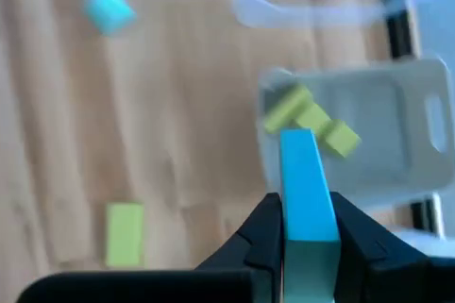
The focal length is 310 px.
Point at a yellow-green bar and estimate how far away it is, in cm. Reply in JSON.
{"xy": [126, 213], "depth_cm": 30.1}
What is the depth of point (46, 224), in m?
0.30
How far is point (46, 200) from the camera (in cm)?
29.7
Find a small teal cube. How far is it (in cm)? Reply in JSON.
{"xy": [110, 14], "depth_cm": 29.4}
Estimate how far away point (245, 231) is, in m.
0.07
